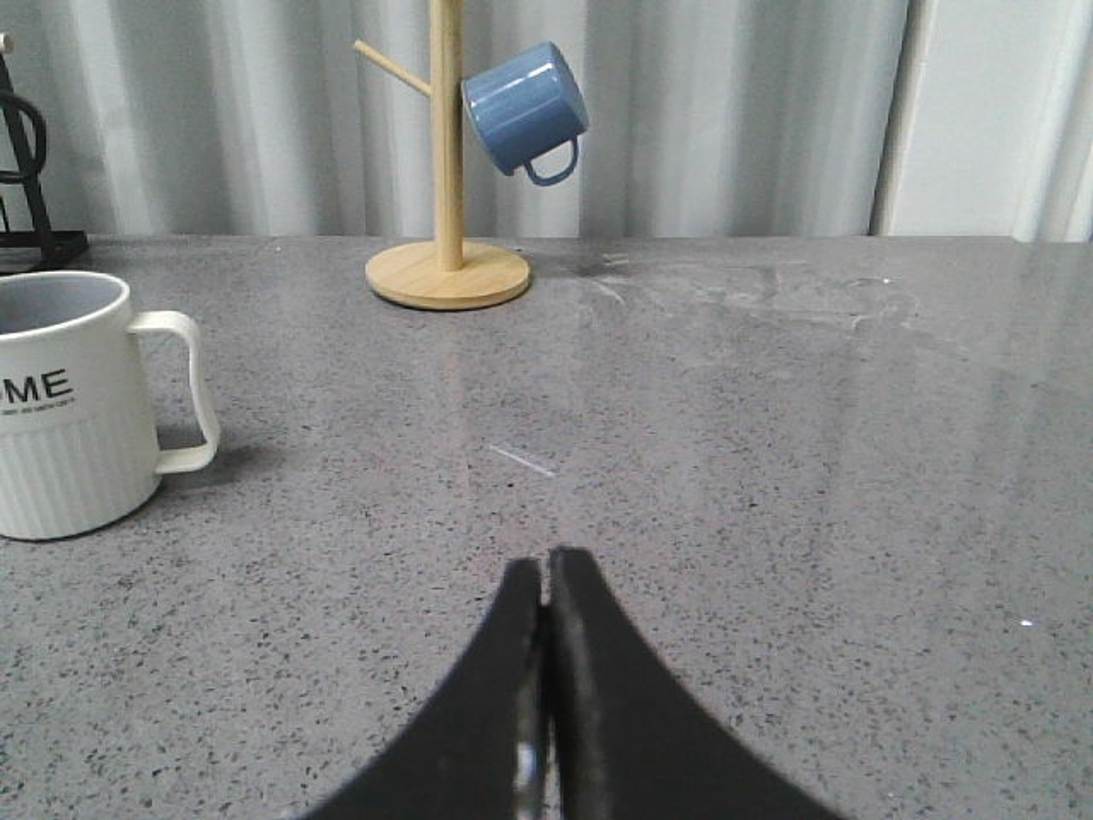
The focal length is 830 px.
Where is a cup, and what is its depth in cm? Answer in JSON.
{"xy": [81, 456], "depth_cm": 34.3}
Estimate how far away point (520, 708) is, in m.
0.077
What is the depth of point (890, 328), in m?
0.573
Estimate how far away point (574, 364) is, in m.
0.518
